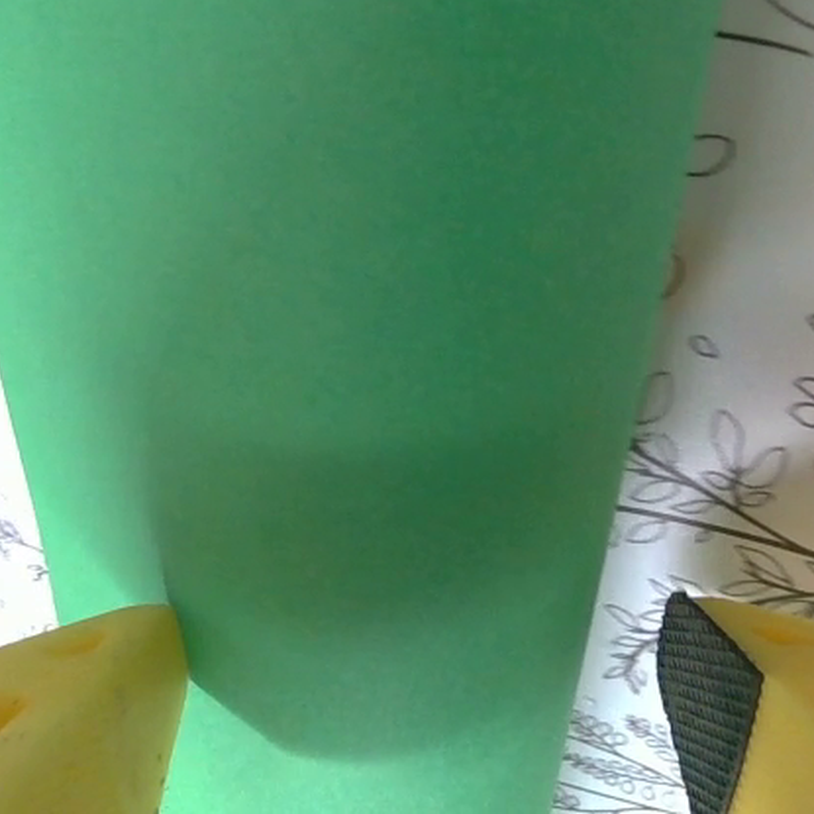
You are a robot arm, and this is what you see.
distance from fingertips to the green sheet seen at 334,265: 2 in
